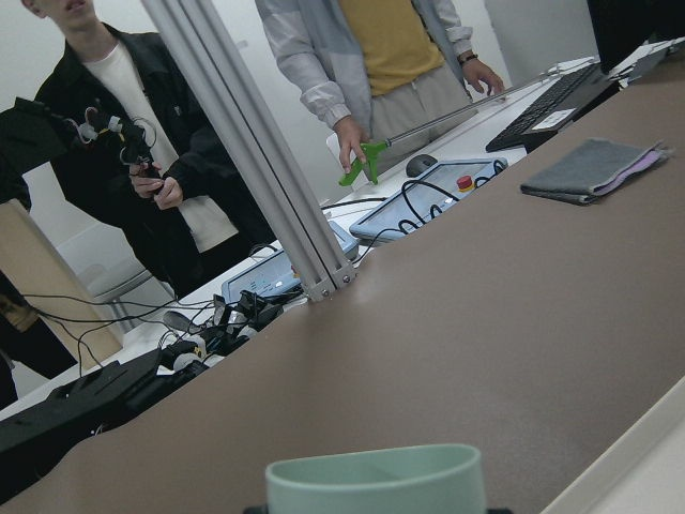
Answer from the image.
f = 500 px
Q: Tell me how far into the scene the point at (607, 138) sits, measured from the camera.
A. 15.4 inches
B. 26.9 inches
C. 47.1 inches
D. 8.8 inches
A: B
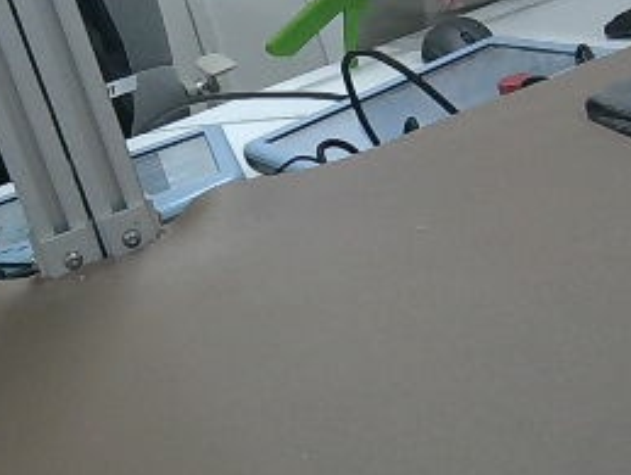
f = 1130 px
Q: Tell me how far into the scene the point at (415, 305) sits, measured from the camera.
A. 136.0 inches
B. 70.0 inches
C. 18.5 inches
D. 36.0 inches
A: C
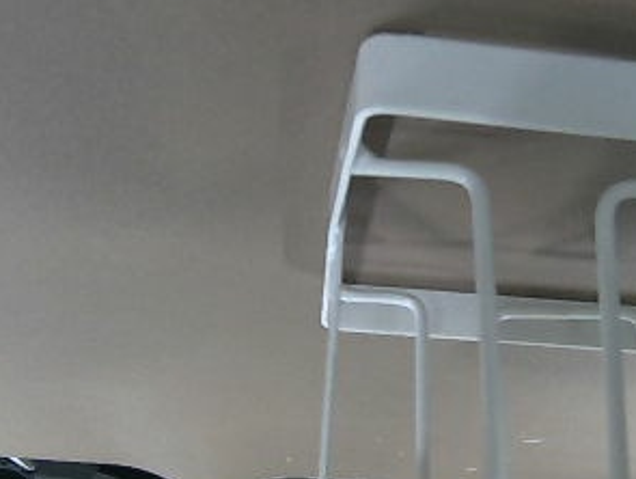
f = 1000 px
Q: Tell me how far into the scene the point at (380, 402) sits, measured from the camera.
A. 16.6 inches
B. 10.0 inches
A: A
